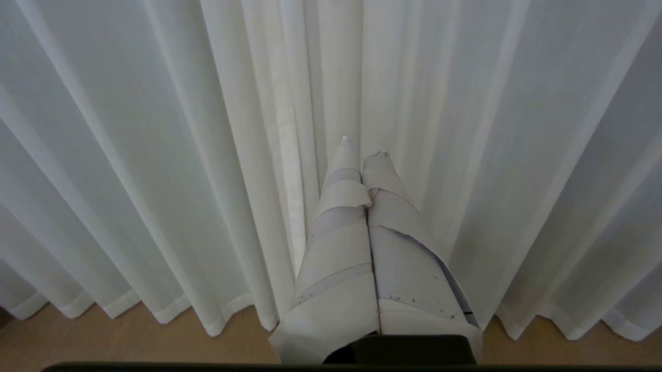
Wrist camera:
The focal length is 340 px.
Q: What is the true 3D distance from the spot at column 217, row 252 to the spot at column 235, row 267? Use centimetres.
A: 7.9 cm
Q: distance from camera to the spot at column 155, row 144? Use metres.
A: 0.744 m
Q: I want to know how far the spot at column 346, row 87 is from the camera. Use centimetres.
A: 64.6 cm
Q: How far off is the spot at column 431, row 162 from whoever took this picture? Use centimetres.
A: 75.7 cm
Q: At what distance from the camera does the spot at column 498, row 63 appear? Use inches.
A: 22.9 in
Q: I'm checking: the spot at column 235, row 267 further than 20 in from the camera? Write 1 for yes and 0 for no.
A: 1
